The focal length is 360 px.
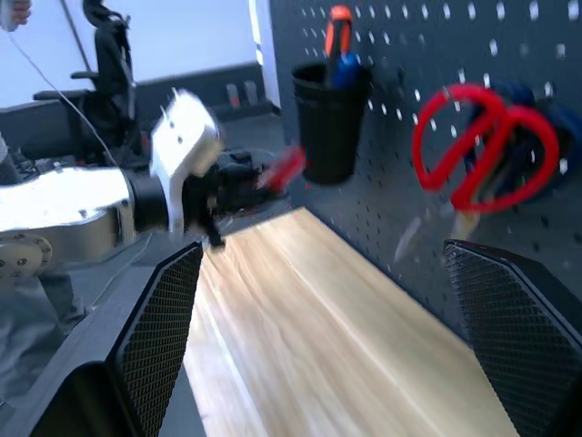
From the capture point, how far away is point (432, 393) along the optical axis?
353 millimetres

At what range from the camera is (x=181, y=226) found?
0.931 feet

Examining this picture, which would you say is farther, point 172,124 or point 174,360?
point 172,124

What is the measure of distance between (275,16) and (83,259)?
17.46 inches

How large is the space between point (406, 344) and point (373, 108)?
0.265 meters

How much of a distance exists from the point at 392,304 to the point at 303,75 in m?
0.295

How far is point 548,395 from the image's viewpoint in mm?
65

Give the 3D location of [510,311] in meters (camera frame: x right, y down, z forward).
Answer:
(0.048, 0.020, 0.075)

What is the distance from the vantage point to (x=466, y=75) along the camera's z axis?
273 mm

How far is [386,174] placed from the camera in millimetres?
410

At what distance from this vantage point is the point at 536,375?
6.8cm

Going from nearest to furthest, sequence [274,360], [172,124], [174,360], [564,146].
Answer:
[174,360] < [564,146] < [172,124] < [274,360]

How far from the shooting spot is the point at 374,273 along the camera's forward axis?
0.506 m

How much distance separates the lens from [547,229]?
25.7cm

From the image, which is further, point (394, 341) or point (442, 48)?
point (394, 341)

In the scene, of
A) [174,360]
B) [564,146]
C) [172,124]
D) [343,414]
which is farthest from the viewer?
[343,414]

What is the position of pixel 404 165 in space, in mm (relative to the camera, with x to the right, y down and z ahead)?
(124, -56, 376)

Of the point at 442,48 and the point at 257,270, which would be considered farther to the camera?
the point at 257,270

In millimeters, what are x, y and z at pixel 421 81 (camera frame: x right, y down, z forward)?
(120, -122, 316)

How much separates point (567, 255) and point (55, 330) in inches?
45.07

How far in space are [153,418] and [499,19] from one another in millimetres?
295

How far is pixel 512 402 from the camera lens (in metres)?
0.075

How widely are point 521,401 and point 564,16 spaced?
23.3 cm
